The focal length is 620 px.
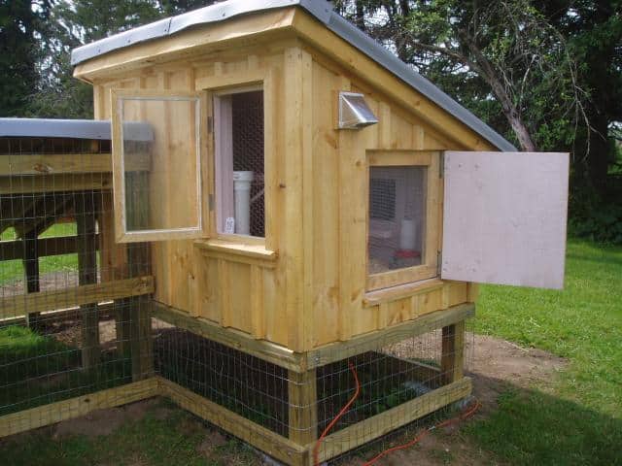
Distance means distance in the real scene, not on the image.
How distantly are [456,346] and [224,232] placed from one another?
2173 millimetres

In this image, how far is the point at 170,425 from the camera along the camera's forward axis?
15.2 ft

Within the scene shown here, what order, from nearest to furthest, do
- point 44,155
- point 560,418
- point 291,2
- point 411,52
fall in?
1. point 291,2
2. point 44,155
3. point 560,418
4. point 411,52

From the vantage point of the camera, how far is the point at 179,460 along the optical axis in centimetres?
417

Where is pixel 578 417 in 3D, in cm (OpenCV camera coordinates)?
(210, 145, 489)

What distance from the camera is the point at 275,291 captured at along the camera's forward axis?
12.4 ft

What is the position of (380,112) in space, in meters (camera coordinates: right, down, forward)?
(0.45, -0.78, 4.04)

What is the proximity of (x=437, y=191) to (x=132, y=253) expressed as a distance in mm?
2427

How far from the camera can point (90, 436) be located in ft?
14.7

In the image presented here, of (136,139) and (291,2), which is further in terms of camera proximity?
(136,139)

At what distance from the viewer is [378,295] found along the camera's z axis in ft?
13.6

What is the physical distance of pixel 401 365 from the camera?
18.3ft

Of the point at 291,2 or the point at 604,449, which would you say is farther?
the point at 604,449

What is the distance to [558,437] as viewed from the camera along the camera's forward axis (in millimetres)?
4551

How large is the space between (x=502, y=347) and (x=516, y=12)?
6.46 meters

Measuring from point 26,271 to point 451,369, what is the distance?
167 inches

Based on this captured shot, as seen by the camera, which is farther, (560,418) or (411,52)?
(411,52)

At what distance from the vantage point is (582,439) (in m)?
4.51

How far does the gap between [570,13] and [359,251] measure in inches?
479

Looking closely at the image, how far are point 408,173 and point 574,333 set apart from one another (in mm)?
3832

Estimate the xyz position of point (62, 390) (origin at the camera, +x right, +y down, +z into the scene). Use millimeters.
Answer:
(-2046, 1301, 5141)

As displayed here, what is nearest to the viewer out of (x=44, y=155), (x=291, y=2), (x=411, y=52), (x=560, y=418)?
(x=291, y=2)

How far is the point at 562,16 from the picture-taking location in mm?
13664
